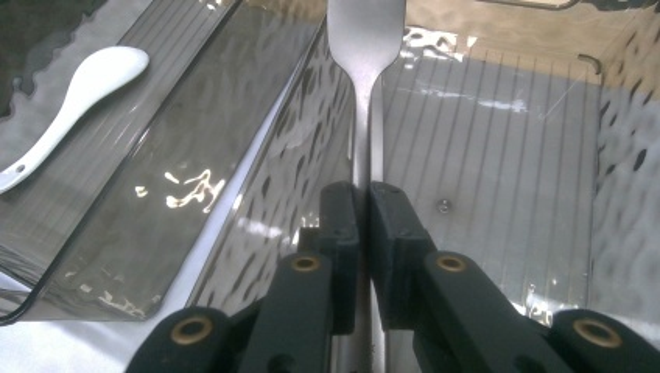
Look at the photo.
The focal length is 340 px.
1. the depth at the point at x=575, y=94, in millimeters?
About 206 mm from the camera.
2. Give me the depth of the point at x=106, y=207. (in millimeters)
129 mm, roughly.
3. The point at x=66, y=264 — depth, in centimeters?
I'd say 12.1 cm.
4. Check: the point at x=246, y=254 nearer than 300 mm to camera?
Yep.
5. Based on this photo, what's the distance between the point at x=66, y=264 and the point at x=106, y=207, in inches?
Somewhere around 0.9 in.
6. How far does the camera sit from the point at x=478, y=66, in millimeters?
Approximately 221 mm.
